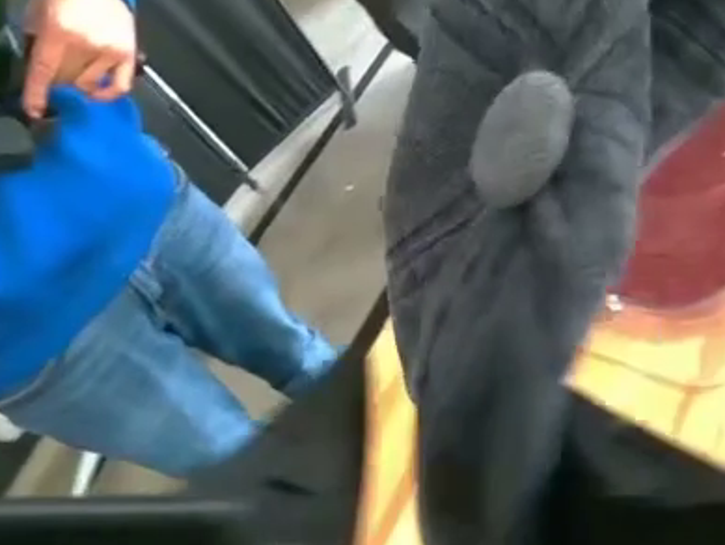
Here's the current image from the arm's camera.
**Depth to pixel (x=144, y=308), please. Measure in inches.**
30.5in

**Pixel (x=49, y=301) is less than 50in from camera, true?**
yes

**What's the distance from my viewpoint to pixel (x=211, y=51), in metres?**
2.131m

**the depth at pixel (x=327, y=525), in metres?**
0.066m

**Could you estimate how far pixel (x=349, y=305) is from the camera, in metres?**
1.790m

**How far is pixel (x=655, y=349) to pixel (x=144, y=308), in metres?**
0.615m

